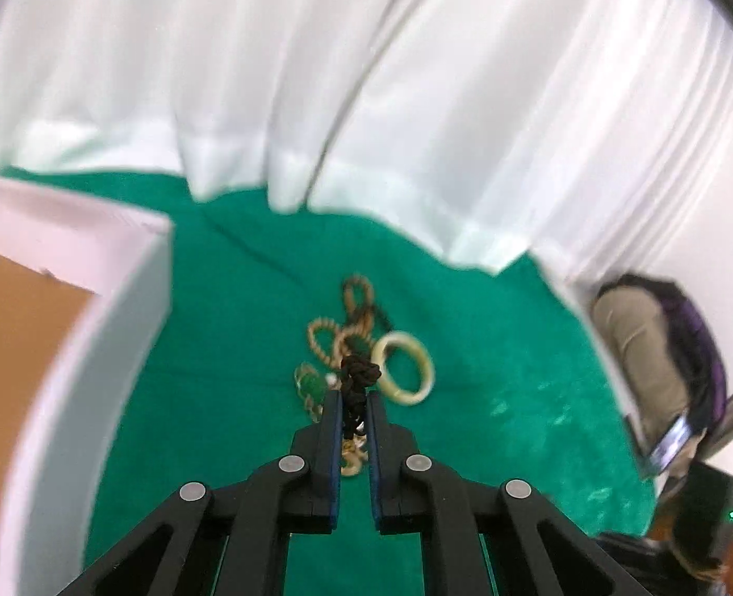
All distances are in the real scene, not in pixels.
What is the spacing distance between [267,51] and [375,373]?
17.25 inches

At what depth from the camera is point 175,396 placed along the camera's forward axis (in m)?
0.22

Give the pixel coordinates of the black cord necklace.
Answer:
[358, 377]

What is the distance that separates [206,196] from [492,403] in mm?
489

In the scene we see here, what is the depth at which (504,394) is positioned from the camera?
1.271 ft

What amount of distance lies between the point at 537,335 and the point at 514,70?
472mm

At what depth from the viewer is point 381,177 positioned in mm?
513

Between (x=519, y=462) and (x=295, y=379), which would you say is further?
(x=519, y=462)

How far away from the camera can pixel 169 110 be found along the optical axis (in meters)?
0.35

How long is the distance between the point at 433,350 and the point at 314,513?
0.34m

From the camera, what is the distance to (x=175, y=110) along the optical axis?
351mm

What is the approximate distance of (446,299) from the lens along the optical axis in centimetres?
48.4

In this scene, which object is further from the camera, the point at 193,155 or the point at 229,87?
the point at 193,155

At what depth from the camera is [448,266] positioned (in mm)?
567

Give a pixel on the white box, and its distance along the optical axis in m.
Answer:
(93, 307), 0.137 m

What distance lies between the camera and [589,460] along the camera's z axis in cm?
36.9

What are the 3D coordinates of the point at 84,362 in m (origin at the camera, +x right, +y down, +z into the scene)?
(-0.158, 0.034, 0.126)

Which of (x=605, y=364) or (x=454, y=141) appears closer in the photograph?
(x=454, y=141)

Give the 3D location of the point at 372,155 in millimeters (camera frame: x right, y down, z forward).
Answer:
(12, -227, 476)
